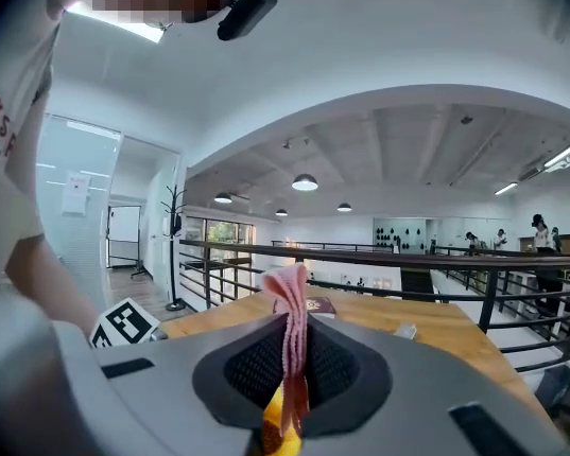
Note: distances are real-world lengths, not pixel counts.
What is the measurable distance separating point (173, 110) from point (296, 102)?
2.207m

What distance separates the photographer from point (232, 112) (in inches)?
73.57

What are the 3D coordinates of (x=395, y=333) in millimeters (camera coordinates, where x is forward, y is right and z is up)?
(369, 337, -324)

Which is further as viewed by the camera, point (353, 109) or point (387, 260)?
point (353, 109)

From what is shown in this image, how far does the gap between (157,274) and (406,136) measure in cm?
587.9

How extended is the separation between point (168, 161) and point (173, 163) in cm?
34.5

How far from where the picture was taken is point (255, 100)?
1.639 meters

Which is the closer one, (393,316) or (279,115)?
(393,316)

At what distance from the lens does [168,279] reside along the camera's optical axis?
6.685 ft

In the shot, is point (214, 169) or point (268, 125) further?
point (214, 169)

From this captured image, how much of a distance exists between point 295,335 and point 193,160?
287.9cm

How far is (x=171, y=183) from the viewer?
2202 mm

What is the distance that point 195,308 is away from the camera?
6.371 feet

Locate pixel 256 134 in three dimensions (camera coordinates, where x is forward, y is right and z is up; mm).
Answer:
(1541, -304, 967)

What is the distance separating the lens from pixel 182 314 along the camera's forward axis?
72.28 inches

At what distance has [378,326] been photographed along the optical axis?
1.475 ft

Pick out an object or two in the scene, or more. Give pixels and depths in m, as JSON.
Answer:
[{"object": "pink fabric", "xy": [290, 320], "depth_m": 0.084}]

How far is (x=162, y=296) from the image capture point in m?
2.290
